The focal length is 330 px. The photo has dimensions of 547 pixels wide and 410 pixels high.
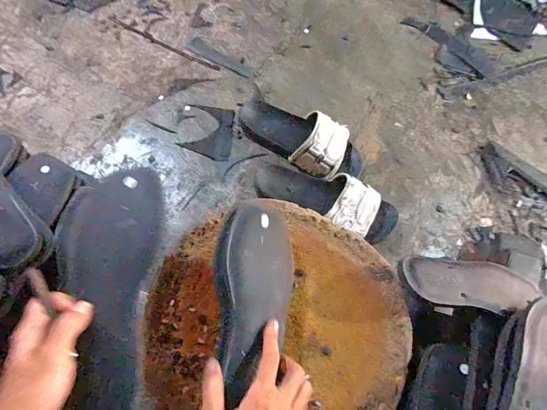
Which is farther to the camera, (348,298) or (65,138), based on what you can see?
(65,138)

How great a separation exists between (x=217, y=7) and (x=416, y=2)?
49.8 cm

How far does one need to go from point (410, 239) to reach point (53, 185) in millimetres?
600

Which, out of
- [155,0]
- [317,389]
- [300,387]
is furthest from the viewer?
[155,0]

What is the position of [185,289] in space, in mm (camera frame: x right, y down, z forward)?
(-125, 119, 468)

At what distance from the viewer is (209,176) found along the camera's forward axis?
24.47 inches

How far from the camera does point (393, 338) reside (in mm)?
463

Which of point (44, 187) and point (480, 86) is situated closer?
point (44, 187)

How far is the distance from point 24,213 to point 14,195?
0.118 feet

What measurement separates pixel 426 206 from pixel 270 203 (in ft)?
1.084

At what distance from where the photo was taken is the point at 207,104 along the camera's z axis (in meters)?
0.683

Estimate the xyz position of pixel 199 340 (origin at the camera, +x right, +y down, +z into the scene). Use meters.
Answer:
(-0.100, 0.182, 0.445)

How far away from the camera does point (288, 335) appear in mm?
460

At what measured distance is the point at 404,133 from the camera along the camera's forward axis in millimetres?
716

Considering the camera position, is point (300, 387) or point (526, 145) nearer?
point (300, 387)

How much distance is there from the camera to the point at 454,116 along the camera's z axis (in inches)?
29.69

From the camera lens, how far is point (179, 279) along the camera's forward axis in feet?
1.551

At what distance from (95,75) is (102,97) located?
0.228 feet

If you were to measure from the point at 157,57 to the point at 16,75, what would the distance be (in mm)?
285

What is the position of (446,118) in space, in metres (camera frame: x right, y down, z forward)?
(0.379, -0.190, 0.751)

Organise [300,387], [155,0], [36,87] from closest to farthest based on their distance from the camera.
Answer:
1. [300,387]
2. [36,87]
3. [155,0]

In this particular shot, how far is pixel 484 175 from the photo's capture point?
0.702m

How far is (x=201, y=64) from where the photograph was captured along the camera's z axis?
2.430 ft
